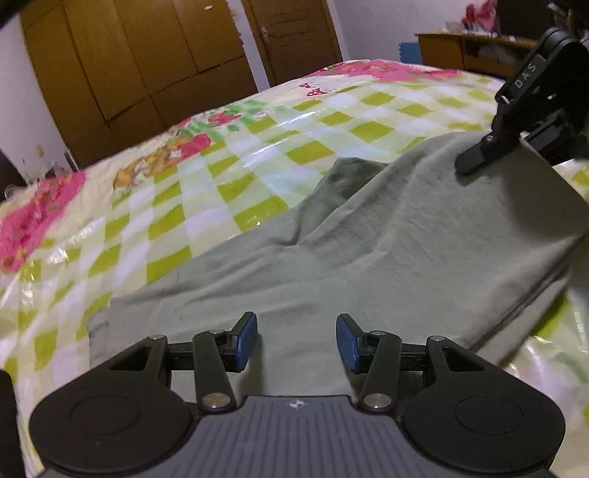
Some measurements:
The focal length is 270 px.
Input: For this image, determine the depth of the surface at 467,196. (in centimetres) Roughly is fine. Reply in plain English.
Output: The surface at 467,196 sits 17 cm from the camera.
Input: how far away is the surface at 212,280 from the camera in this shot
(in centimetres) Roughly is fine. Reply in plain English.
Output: The surface at 212,280 has a depth from the camera of 21 cm.
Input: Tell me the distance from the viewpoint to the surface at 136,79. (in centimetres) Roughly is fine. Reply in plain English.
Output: The surface at 136,79 has a depth from the camera of 153 cm.
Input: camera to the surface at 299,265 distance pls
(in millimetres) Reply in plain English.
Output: The camera is separated from the surface at 299,265 by 205 mm.
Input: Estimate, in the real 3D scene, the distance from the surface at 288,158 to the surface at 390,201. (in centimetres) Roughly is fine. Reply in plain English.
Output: Going straight from the surface at 288,158 to the surface at 390,201 covers 22 cm.
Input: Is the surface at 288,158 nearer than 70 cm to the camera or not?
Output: Yes
